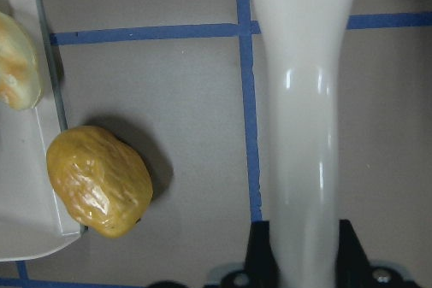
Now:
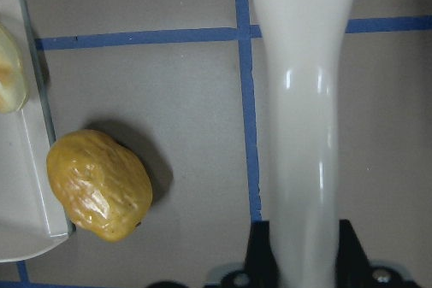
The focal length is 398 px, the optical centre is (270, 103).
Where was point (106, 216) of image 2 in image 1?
[106, 212]
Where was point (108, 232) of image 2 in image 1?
[108, 227]
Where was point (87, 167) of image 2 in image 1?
[87, 162]
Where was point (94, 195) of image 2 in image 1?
[94, 190]
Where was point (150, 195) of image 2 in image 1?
[150, 191]
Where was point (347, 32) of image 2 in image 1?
[348, 28]
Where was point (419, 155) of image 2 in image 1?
[419, 151]
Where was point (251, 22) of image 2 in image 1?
[252, 18]
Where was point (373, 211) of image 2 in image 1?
[373, 208]
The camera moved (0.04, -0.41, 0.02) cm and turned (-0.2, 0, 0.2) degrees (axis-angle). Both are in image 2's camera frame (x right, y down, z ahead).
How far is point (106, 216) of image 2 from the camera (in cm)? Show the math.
Same point in image 1: (106, 212)
Lens distortion: small
Corrected for the turn = (106, 212) rotated by (0.2, 0, -0.2) degrees = (107, 211)
Parallax in y = 211 - 216 = -5 px, too small to triangulate
Depth by eye ~ 29.4 cm
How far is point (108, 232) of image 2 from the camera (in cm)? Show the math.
Same point in image 1: (108, 227)
Lens distortion: small
Corrected for the turn = (108, 227) rotated by (0.2, 0, -0.2) degrees = (109, 226)
Parallax in y = 226 - 232 = -6 px, too small to triangulate
Depth by eye ~ 29.9 cm
